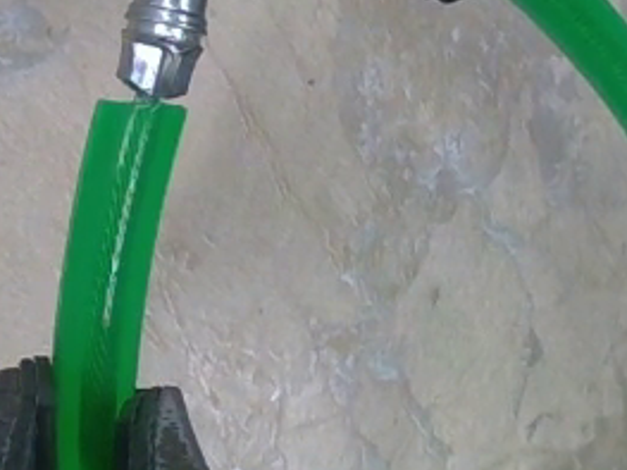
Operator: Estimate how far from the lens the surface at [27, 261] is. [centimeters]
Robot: It's about 24.4cm away.
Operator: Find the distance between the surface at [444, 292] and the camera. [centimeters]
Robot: Roughly 30.2cm from the viewpoint.
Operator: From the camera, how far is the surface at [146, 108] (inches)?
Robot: It's about 5.3in away.
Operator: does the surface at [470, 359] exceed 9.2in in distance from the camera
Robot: Yep
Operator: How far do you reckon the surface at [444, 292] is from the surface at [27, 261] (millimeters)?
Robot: About 121mm.
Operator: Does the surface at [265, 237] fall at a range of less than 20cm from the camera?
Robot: Nope
